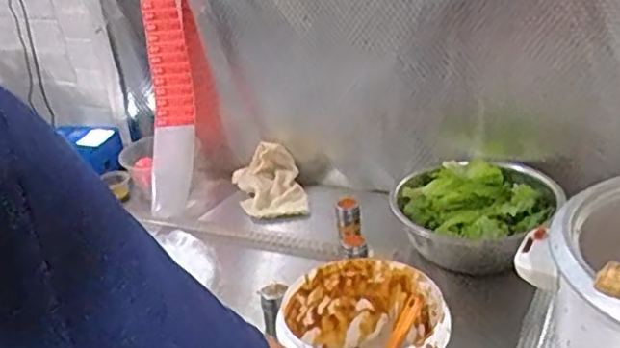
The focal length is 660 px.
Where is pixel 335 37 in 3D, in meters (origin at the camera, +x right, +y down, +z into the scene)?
(0.049, -0.265, 1.273)

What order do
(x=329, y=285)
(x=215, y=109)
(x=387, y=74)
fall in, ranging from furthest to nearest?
(x=215, y=109), (x=387, y=74), (x=329, y=285)

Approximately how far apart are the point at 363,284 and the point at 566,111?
577 mm

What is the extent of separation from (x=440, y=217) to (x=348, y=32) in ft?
1.280

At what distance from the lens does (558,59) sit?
1135mm

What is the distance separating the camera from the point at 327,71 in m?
1.323

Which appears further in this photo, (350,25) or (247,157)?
(247,157)

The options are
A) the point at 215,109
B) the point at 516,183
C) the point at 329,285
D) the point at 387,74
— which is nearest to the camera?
the point at 329,285

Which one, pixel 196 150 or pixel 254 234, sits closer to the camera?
pixel 254 234

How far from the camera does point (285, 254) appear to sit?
46.69 inches

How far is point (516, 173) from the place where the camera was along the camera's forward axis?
3.699ft

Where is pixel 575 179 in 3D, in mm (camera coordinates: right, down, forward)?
(479, 10, 1192)

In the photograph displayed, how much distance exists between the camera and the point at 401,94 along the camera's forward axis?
123.7 centimetres

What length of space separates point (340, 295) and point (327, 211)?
0.424 metres

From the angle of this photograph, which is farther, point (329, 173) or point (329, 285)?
point (329, 173)

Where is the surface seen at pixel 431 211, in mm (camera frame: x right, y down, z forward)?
(207, 65, 1120)

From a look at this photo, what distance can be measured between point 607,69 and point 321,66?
1.740 feet

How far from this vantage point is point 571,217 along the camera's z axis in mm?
692

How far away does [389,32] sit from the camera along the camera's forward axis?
1203mm

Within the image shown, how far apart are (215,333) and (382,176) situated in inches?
38.17

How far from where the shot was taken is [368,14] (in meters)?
1.201

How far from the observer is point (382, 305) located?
84.6 centimetres

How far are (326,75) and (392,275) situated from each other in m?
0.612
